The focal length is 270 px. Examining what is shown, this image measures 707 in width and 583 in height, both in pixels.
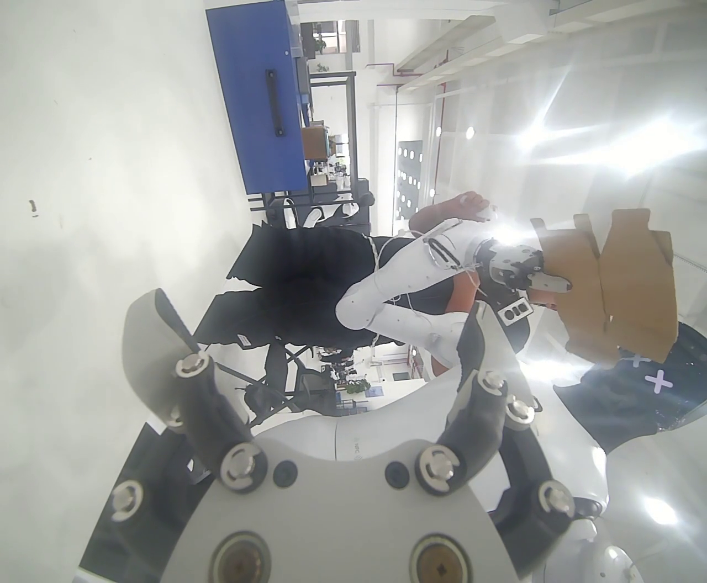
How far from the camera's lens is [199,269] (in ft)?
1.304

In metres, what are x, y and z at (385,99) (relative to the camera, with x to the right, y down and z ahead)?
(1.133, -5.151, 6.914)

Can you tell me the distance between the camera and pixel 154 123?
0.309 metres

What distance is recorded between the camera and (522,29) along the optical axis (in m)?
4.438

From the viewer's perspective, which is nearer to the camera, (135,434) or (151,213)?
(135,434)

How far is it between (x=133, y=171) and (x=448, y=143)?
8.395 m

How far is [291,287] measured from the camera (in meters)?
0.833

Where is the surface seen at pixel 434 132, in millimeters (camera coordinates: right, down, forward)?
(2516, -4398, 7168)

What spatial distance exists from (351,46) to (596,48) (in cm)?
498.5

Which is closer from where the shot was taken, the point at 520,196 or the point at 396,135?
the point at 520,196

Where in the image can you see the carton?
(623, 292)

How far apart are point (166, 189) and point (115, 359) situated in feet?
0.714

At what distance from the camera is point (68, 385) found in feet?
0.589

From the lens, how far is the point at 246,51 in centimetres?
54.5

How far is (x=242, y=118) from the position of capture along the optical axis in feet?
1.956

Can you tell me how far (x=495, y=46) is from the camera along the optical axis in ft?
16.050

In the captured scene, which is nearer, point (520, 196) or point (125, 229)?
point (125, 229)

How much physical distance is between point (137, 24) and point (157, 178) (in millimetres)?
181
